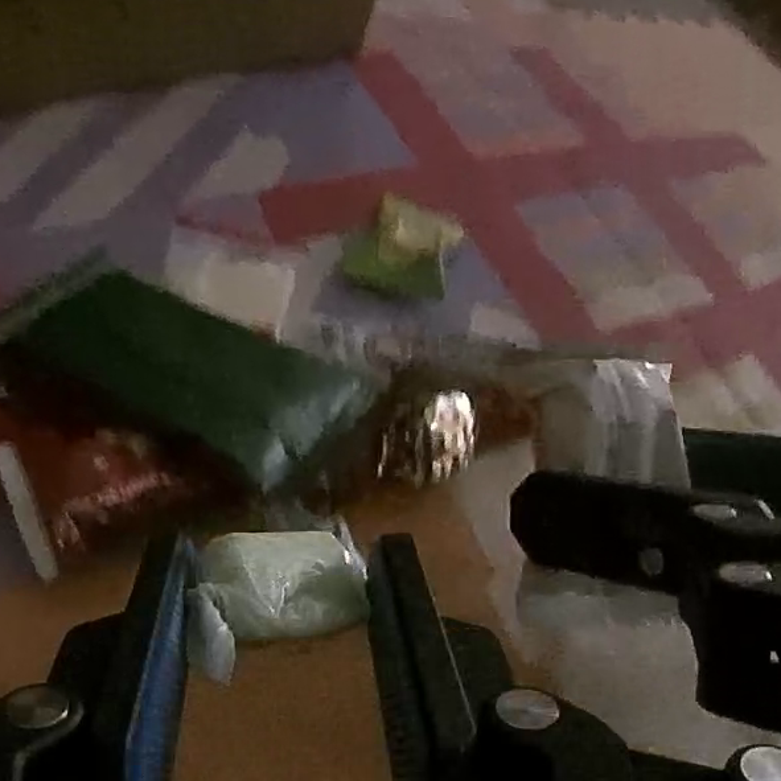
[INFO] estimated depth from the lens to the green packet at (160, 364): 19.2 cm.
